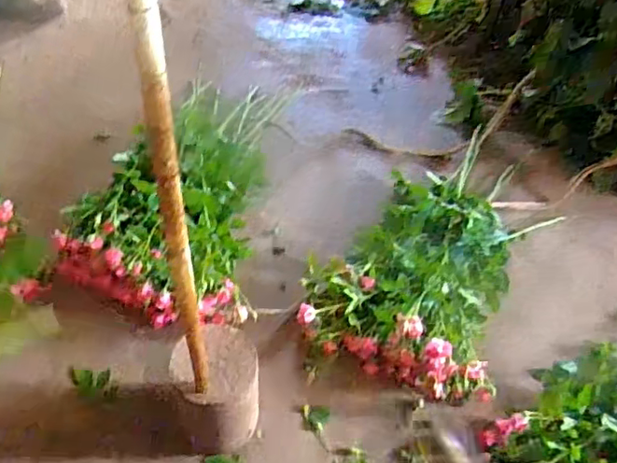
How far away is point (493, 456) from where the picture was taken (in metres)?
0.917

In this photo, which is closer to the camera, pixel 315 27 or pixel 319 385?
pixel 319 385

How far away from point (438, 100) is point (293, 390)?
3.067 feet

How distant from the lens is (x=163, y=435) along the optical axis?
938 millimetres

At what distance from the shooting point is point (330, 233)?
1.197 m

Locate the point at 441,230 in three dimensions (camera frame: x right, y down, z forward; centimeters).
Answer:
(26.5, -0.3, 120.0)

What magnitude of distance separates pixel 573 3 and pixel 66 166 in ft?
4.855

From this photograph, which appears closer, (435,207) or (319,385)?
(319,385)

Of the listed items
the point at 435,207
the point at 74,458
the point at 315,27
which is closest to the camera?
the point at 74,458

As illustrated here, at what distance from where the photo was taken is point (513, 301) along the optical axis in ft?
3.852

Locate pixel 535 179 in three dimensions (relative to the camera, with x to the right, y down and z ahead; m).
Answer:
(0.516, -0.118, 1.371)

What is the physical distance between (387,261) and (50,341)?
2.041ft

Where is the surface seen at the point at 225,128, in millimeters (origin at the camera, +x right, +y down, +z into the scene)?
(-201, -249, 1423)

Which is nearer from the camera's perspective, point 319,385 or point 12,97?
point 319,385

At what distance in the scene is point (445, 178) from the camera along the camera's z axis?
133.6 centimetres

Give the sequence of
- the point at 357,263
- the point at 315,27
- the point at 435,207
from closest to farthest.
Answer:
1. the point at 357,263
2. the point at 435,207
3. the point at 315,27

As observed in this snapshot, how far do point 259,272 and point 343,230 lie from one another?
0.188 m

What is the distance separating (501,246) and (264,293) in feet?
1.592

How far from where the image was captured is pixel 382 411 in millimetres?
999

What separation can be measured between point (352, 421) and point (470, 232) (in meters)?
0.449

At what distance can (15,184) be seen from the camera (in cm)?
174.4

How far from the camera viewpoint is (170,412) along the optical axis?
3.128 feet

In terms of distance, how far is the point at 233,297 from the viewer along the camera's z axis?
101.9 centimetres
